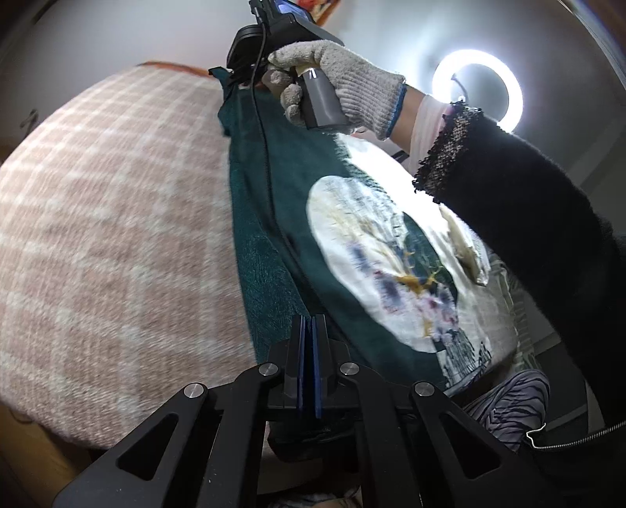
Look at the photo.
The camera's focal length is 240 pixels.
is the dark green garment at (293,211) closer than 6 in to the camera
no

I want the depth gap: how far behind pixel (178,333) is pixel (412,334) (inches)?
4.0 in

Is it the case that pixel (304,261) is closer to the camera than pixel (371,250)?
yes

Range to pixel (177,295) (inches)?
4.9 in

